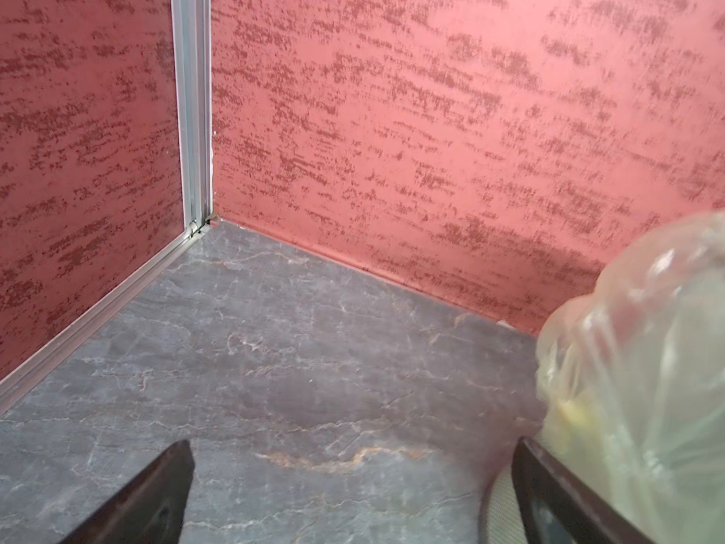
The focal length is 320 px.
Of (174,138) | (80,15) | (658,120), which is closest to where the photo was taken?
(80,15)

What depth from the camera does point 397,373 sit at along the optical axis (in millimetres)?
410

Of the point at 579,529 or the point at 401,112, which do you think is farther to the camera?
the point at 401,112

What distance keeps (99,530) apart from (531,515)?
10.1cm

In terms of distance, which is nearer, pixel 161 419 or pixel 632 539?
pixel 632 539

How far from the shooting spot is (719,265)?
140 mm

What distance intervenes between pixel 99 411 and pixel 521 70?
0.544m

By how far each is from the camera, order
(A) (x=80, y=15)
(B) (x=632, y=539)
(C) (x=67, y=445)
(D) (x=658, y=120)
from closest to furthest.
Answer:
(B) (x=632, y=539) → (C) (x=67, y=445) → (A) (x=80, y=15) → (D) (x=658, y=120)

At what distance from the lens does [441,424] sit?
375mm

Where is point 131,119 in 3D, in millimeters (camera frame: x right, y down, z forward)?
(-277, -171, 377)

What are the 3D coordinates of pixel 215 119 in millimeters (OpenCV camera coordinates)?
(-223, -215, 479)

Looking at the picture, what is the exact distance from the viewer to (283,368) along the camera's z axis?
1.208 ft

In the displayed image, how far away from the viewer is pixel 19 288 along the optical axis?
1.010ft

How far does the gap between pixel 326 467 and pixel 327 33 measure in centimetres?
45.5

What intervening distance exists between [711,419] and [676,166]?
1.375 feet

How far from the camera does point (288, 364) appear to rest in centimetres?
37.4

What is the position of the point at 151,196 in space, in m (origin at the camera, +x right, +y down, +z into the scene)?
(-0.301, -0.101, 0.451)

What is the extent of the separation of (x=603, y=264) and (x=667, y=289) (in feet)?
1.322

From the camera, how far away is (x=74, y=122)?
312mm

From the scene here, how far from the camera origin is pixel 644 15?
13.09 inches

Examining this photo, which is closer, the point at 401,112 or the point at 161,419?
the point at 161,419

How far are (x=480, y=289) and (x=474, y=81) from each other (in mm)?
293

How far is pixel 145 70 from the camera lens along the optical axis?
0.375 m
